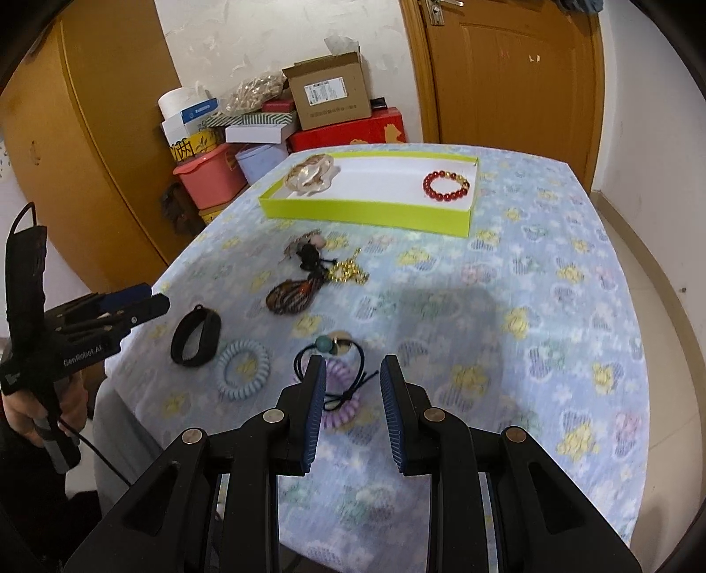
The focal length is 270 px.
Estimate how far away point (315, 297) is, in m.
0.24
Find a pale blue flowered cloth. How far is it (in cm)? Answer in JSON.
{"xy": [513, 323], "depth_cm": 18.2}
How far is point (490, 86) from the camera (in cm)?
68.4
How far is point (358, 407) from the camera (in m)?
0.17
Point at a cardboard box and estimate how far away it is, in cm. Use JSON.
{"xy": [329, 92], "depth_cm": 69.9}
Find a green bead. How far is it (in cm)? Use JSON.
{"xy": [324, 345], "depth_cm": 19.4}
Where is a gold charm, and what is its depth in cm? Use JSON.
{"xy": [344, 271], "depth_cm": 25.6}
